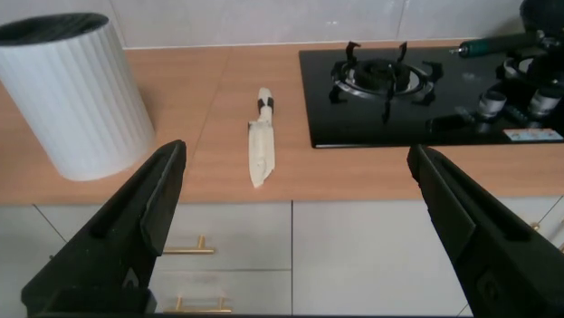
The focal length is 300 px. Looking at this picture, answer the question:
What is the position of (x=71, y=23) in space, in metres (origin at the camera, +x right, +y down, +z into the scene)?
(-0.268, -0.172, 0.368)

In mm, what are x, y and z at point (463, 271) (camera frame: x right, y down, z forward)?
(54, 34, 89)

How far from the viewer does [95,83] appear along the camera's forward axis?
362mm

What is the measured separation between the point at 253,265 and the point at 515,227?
1.567 feet

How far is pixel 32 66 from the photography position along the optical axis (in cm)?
30.5

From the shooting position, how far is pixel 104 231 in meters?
0.077

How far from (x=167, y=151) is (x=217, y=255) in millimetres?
420

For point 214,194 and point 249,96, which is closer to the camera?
point 214,194

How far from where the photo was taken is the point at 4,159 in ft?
1.487

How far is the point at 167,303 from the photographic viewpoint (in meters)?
0.627

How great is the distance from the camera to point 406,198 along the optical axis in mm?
376

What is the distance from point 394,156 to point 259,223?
0.217 meters

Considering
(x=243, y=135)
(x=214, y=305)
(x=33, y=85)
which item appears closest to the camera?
(x=33, y=85)

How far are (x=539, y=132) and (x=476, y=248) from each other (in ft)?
1.687

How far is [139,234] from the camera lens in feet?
0.267

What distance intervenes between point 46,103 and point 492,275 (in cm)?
41.9

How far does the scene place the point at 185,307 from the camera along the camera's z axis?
0.635 m

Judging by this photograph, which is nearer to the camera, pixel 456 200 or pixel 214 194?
pixel 456 200

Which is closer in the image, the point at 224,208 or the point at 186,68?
the point at 224,208

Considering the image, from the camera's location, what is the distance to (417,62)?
2.207 ft

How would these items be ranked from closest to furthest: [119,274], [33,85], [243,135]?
1. [119,274]
2. [33,85]
3. [243,135]

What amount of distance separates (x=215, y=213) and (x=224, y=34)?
1.920 feet

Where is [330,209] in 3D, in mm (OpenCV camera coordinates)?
(65, 67, 396)
